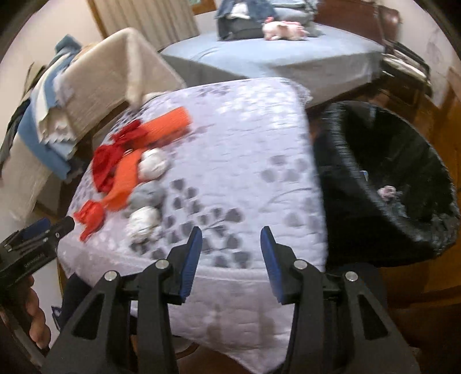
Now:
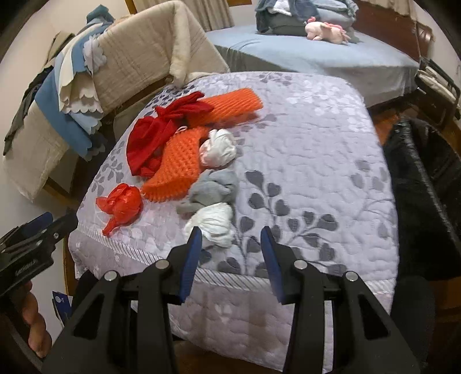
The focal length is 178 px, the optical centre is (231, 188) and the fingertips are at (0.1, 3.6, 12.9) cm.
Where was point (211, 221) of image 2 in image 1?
[137, 221]
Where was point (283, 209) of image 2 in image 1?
[198, 207]
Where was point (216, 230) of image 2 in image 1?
[140, 227]
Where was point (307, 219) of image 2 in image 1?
[217, 214]
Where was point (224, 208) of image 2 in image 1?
[144, 210]
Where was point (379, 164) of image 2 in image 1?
[296, 156]
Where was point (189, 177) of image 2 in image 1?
[128, 190]
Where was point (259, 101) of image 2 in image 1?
[188, 118]
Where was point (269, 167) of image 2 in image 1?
[191, 174]
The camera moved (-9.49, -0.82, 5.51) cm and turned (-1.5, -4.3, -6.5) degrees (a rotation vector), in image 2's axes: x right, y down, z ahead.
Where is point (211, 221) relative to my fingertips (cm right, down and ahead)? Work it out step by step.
In image 1: (137, 221)
Lens distortion: too large to triangulate
Estimated depth ≈ 17.0 cm
Right of the camera = (x - centre x) × depth / focal length = (211 - 231) × 17.0 / 178 = -1.9 cm
Down from the camera = (y - centre y) × depth / focal length = (221 - 188) × 17.0 / 178 = 3.2 cm
From the fingertips = (right, down, depth) - fingertips = (-1.9, 3.2, 17.0) - (0.1, 3.6, 12.9) = (-2.0, -0.4, 4.1) cm
Between the fingers? no
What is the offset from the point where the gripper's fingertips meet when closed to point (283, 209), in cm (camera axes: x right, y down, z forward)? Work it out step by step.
In image 1: (198, 207)
Lens distortion: small
Corrected for the turn = (198, 207) rotated by (1.5, 4.3, 6.5) degrees = (210, 199)
Disparity in x = 210 - 283 = -73 px
Pixels from centre = 210 - 231 = -21 px
Depth = (focal length × move right - pixels from centre × move ahead) / disparity = (178 × (-9.49) - (-21) × 5.51) / (-73) = (-1689.22 - (-115.71)) / (-73) = -1573.51 / (-73) = 21.6 cm
Right of the camera ≈ 6.6 cm
Down from the camera ≈ 2.5 cm
From the fingertips = (right, down, depth) - fingertips = (6.6, 2.5, 21.6) - (0.1, 3.6, 12.9) = (6.5, -1.1, 8.7) cm
Between the fingers? no
